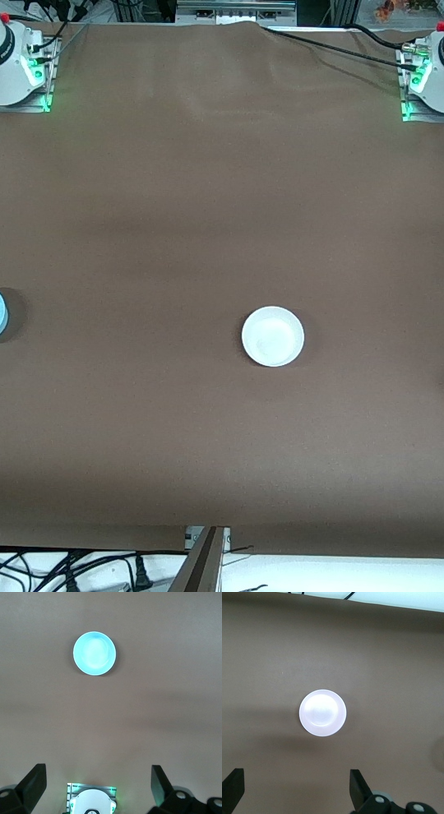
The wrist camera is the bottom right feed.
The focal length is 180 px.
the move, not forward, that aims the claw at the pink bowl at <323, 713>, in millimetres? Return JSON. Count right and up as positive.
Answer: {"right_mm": 50, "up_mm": 10}
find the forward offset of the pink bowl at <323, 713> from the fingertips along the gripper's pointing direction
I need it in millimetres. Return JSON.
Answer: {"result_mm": 333}
